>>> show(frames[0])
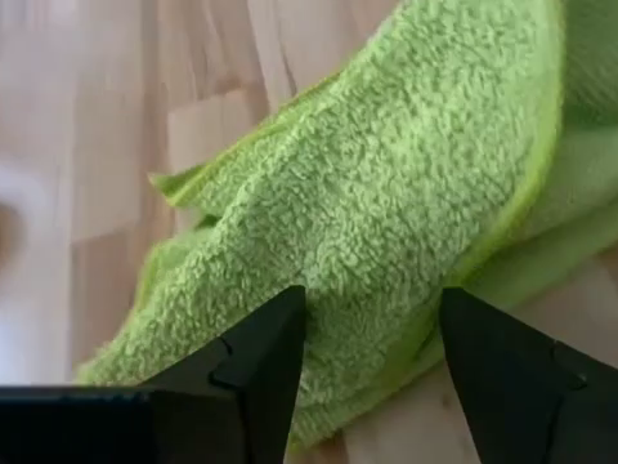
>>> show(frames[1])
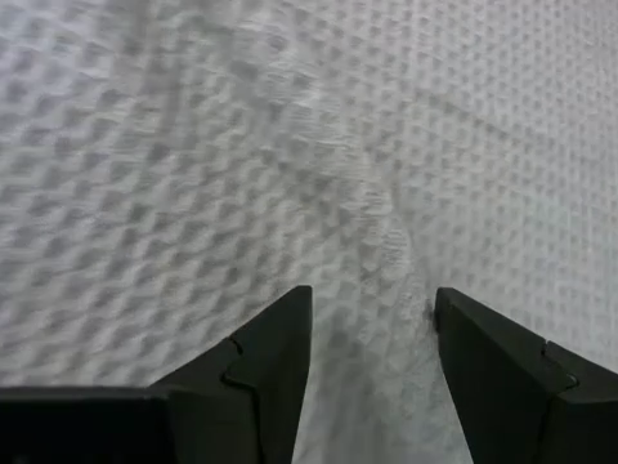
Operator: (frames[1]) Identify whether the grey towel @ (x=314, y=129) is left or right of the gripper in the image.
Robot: Left.
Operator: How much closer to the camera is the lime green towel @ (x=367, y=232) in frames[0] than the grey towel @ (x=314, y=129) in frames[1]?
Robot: 2.4 centimetres.
